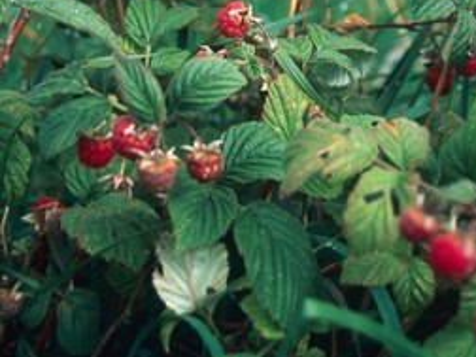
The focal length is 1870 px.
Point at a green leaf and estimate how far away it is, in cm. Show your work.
Location: (276, 259)
Edges: (257, 203), (295, 323)
Apparent size = √((295 − 257)² + (323 − 203)²) = 126 px
True size ≈ 4.7 cm
Distance from the camera = focal length × true size ÷ apparent size = 1870 × 4.7 ÷ 126 = 69.8 cm
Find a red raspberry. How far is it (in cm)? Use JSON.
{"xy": [454, 255], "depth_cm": 60.1}
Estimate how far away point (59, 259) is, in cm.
75.0
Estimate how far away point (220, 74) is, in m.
0.69
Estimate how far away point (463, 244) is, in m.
0.60
